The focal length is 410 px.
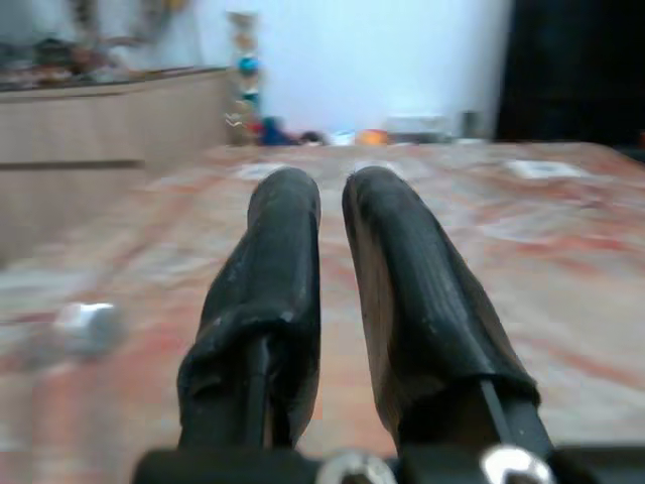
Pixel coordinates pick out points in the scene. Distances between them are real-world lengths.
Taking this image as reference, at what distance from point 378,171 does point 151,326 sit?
324 millimetres

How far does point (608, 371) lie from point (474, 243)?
0.203 meters

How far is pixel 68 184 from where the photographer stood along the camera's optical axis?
3.245ft

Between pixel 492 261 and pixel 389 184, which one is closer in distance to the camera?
pixel 389 184

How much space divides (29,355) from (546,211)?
0.587 meters

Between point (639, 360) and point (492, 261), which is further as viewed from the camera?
point (492, 261)

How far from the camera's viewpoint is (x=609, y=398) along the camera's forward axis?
0.852 feet

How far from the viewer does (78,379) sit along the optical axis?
0.301m

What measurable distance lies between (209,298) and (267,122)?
103.3cm

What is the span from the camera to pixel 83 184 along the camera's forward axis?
3.221 ft

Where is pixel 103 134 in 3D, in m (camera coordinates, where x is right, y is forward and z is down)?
(-0.485, 0.905, -0.229)

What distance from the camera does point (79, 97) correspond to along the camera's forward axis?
2.869 ft

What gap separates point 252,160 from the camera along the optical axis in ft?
2.852

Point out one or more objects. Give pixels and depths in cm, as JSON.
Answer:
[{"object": "spoon", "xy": [86, 326], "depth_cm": 32.5}]

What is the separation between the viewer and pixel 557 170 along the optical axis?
28.71 inches

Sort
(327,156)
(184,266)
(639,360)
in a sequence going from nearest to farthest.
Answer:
1. (639,360)
2. (184,266)
3. (327,156)

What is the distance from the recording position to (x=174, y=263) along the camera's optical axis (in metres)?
0.460

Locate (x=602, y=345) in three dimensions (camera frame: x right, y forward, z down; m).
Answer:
(0.210, 0.303, 0.081)
